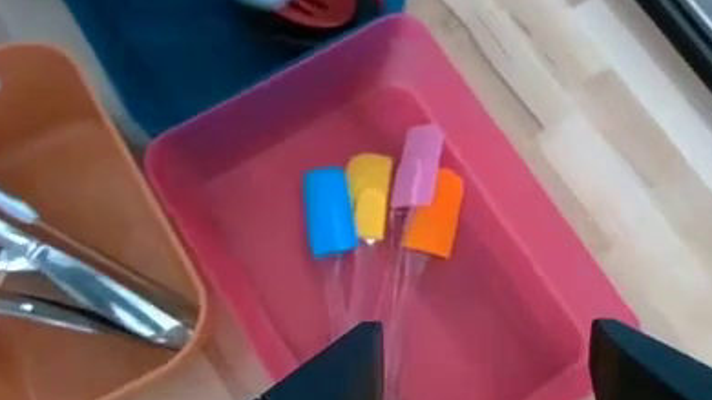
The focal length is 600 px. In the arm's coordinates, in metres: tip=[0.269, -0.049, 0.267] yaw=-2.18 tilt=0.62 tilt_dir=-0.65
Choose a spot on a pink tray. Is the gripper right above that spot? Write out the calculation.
Pink tray: pixel (482, 389)
Spot straight below the gripper: (446, 391)
Error right in the image ≈ 0.023 m
Error up in the image ≈ 0.002 m
Image right, in the arm's axes = (cos(yaw), sin(yaw)) = (cos(-2.18), sin(-2.18)) = (-0.572, -0.820)
Image up, in the arm's axes = (-sin(yaw), cos(yaw)) = (0.820, -0.572)
Move = error right · image right + error up · image up = 0.023 · (-0.572, -0.820) + 0.002 · (0.820, -0.572) = (-0.012, -0.020) m
Target = tip + move = (0.269, -0.049) + (-0.012, -0.020) = (0.257, -0.069) m
Length of the move = √((-0.012)² + (-0.020)²) = 0.023 m
Lined up (within 0.02 m)? 0.023 ≥ 0.02, so no
